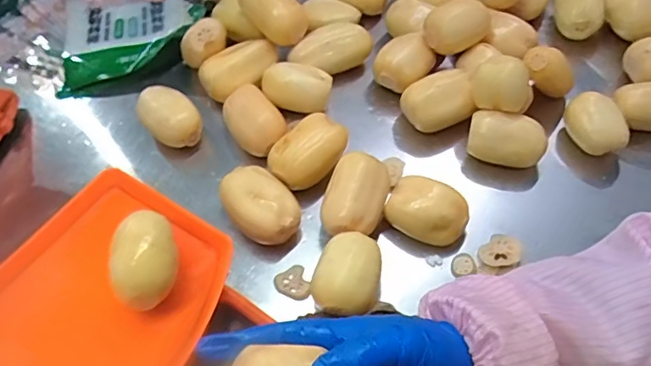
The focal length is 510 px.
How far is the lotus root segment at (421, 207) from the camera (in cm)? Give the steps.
Opposite edges: (390, 191), (465, 229)
Physical size ~ 10.7 cm
Size in pixels = sqrt((465 - 390)**2 + (229 - 191)**2) = 84 px
Distance = focal length * physical size / size in pixels = 510 * 10.7 / 84 = 65.0 cm
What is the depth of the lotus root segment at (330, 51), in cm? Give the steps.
Opposite edges: (288, 61), (370, 33)
Physical size ~ 13.7 cm
Size in pixels = sqrt((370 - 288)**2 + (61 - 33)**2) = 87 px
Distance = focal length * physical size / size in pixels = 510 * 13.7 / 87 = 80.3 cm
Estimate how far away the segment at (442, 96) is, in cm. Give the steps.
Opposite edges: (402, 112), (470, 83)
Physical size ~ 10.7 cm
Size in pixels = sqrt((470 - 402)**2 + (112 - 83)**2) = 74 px
Distance = focal length * physical size / size in pixels = 510 * 10.7 / 74 = 73.7 cm
